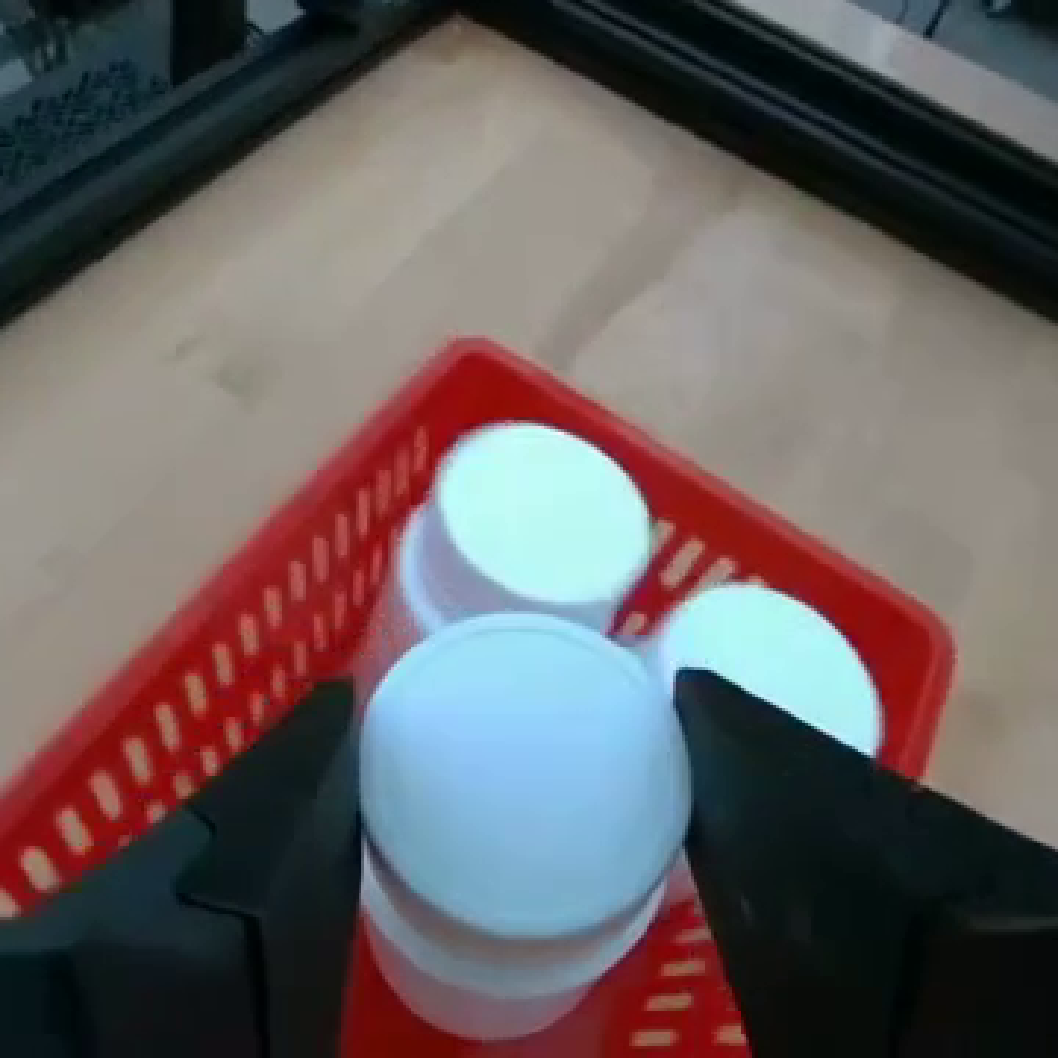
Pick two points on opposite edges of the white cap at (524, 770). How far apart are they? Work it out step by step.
Actual size ≈ 3.2 cm
Edges: (524, 615), (524, 938)
Apparent size = 938 - 615 = 323 px
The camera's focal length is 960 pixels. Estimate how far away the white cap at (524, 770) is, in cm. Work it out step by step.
Depth = focal length * actual size / apparent size = 960 * 3.2 / 323 = 9.5 cm
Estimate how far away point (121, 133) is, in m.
0.265
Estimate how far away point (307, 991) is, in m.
0.074
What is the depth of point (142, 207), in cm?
27.0
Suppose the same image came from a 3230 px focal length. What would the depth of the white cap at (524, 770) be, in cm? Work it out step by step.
Depth = focal length * actual size / apparent size = 3230 * 3.2 / 323 = 32.0 cm
